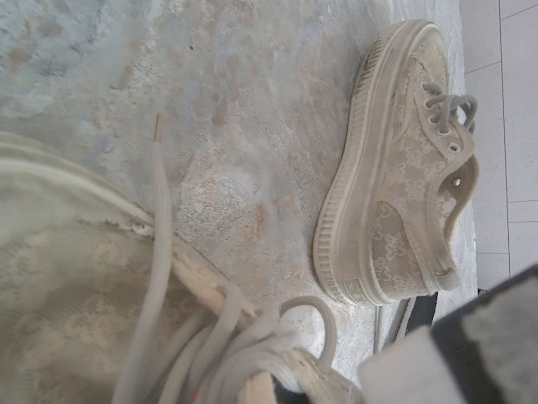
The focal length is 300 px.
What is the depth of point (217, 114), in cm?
16.3
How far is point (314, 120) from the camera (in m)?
0.22
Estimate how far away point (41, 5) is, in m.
0.11
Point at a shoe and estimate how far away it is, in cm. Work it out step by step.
Position in the image: (408, 171)
Endpoints: (377, 304), (428, 22)
Span in the image = √((428 − 377)² + (304 − 22)²) = 287 px
Actual span ≈ 22.2 cm
Distance from the camera = focal length × actual span / span in the image = 300 × 22.2 / 287 = 23.2 cm
